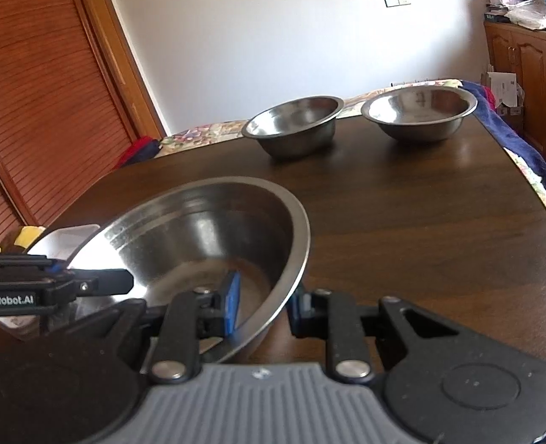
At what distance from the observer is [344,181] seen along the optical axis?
0.281m

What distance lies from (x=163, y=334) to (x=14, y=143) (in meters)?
1.119

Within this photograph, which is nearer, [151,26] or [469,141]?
[469,141]

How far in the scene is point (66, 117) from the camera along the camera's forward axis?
0.972 metres

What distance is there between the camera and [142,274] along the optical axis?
0.623ft

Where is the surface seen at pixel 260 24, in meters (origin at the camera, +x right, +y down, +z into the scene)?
(-0.075, -1.296, 1.763)

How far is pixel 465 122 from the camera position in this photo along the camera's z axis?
303mm

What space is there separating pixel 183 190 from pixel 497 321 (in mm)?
203

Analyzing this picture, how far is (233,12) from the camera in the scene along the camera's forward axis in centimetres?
173.1

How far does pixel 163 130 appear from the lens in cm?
234.0

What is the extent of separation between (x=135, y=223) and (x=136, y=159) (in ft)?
3.939

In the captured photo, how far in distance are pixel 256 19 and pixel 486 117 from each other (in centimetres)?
158.1

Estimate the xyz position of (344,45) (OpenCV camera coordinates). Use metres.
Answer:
(0.469, -1.127, 1.740)

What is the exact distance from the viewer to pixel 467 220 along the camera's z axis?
19.0cm

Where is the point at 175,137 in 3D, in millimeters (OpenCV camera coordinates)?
(-474, -407, 1430)

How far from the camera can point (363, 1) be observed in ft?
5.015

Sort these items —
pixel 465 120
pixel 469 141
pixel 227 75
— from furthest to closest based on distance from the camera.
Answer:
pixel 227 75
pixel 465 120
pixel 469 141

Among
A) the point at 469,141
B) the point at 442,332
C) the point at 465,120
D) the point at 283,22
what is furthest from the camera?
the point at 283,22

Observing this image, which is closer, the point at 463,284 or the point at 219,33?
the point at 463,284

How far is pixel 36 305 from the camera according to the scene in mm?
128

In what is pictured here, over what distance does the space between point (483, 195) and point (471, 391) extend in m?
0.208

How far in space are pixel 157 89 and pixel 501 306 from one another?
2551 mm
